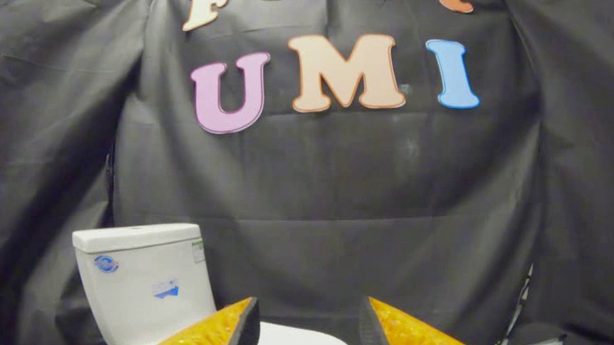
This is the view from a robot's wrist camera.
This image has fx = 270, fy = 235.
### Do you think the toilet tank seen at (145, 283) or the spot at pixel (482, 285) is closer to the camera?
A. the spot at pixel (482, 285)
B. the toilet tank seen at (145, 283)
B.

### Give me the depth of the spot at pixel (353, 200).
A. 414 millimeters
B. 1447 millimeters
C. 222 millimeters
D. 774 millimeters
D.

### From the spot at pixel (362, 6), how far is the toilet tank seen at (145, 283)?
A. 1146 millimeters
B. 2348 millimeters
A.

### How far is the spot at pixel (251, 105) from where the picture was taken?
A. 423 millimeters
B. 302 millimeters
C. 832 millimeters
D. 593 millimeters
C.

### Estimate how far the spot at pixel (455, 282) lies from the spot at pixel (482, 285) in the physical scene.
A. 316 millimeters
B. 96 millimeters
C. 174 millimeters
B.

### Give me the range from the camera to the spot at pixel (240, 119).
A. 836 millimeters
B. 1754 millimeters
A.

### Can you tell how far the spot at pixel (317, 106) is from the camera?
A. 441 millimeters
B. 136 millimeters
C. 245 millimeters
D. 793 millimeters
D.

